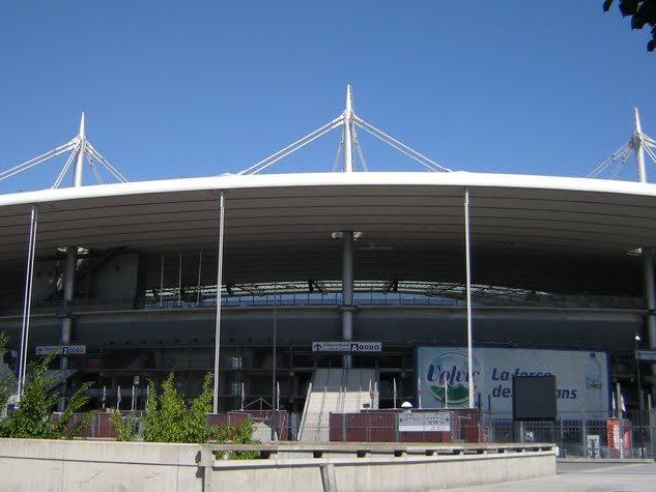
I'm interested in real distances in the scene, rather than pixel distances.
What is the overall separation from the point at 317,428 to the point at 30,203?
62.7ft

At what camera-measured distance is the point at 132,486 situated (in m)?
13.8

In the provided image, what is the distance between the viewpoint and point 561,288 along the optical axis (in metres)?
72.9

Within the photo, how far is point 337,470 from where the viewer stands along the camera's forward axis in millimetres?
15316

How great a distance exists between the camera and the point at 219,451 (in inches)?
528

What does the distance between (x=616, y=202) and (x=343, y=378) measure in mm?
18022

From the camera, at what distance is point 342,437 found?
3614 cm

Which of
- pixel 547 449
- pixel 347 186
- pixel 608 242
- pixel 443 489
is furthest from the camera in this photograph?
pixel 608 242

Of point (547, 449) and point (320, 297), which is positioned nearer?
point (547, 449)

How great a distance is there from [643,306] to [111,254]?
3248cm

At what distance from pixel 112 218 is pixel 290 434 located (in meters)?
15.8

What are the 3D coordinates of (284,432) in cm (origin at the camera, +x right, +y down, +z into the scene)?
(-183, 782, 3968)

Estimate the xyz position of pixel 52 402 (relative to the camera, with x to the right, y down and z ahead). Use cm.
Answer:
(-611, 347, 2073)

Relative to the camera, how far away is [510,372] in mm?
53145

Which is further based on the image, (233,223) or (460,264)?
(460,264)

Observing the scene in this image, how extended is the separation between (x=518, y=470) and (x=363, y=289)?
4968 centimetres

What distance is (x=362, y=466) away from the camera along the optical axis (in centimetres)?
1603

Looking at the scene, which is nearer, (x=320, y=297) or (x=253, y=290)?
(x=320, y=297)

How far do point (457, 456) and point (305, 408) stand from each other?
32054mm

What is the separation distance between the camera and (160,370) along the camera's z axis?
191 feet

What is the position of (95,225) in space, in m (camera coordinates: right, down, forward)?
(-13.01, -1.16, 52.56)

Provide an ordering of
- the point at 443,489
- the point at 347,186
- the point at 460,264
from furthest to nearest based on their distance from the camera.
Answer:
the point at 460,264 → the point at 347,186 → the point at 443,489

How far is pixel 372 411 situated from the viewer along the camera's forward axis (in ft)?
118
